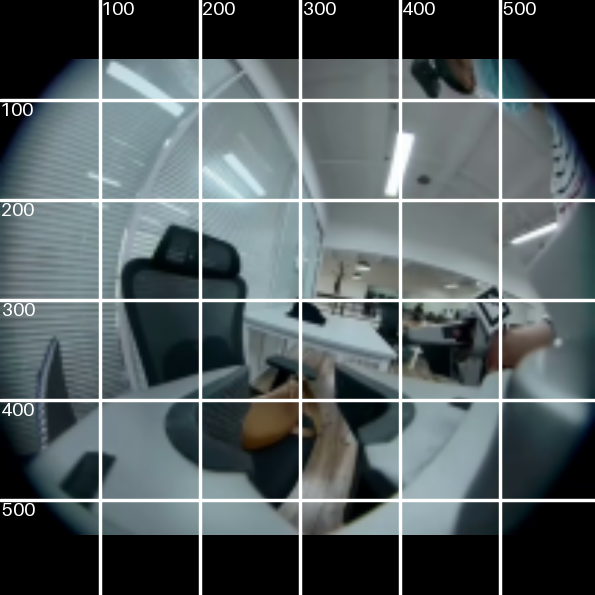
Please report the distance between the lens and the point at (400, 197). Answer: 2.64 m
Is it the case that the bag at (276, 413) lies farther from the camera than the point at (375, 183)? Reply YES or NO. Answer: NO
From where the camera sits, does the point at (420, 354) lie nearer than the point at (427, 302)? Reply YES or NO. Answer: YES
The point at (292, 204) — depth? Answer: 1.40 m
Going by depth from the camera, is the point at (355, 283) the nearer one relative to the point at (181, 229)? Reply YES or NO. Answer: NO
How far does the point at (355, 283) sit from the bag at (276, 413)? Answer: 4.58 m
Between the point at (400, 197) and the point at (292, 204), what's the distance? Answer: 3.29 m
